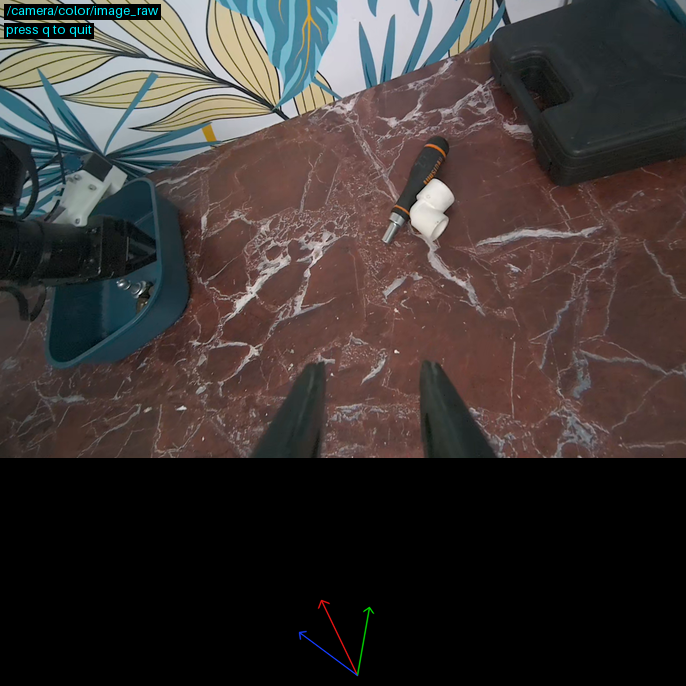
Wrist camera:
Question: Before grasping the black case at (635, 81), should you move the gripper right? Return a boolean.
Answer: true

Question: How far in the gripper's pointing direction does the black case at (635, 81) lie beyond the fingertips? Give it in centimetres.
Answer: Roughly 28.8 cm.

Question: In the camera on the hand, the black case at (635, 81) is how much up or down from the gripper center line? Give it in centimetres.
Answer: A correction of 5.4 cm up.

